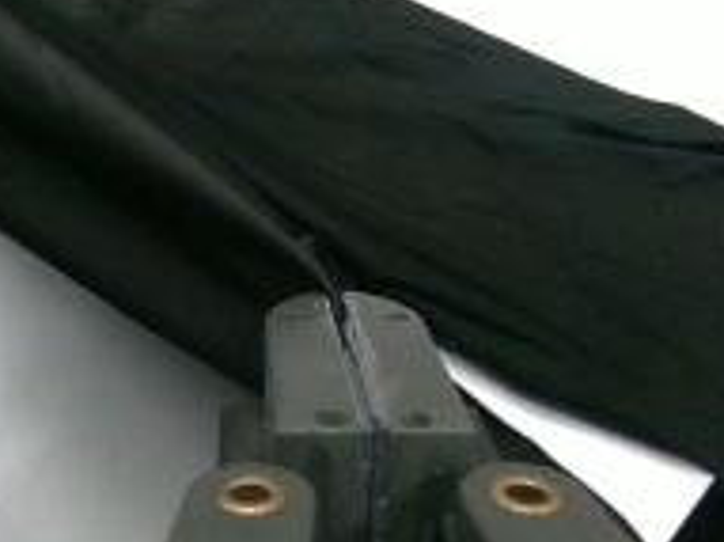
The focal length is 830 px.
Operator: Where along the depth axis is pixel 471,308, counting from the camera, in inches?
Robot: I'd estimate 11in.
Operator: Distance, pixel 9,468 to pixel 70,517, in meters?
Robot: Best guess: 0.02m.
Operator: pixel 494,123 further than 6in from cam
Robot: Yes.
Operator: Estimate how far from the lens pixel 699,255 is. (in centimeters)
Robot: Maybe 34cm.
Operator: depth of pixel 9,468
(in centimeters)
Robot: Estimated at 22cm.
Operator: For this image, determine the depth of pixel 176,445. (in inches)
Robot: The depth is 9in.
